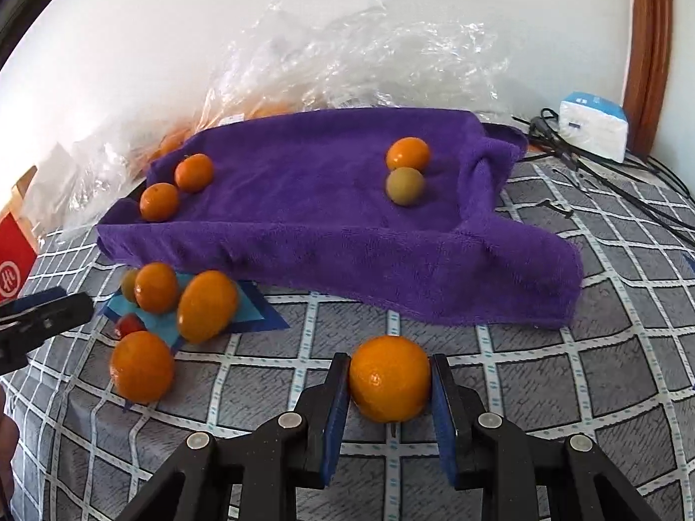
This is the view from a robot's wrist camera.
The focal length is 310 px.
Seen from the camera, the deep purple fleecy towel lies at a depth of 21.4 centimetres.
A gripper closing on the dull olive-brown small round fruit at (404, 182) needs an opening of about 2.7 centimetres.
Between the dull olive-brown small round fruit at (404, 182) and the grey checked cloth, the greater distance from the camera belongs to the dull olive-brown small round fruit.
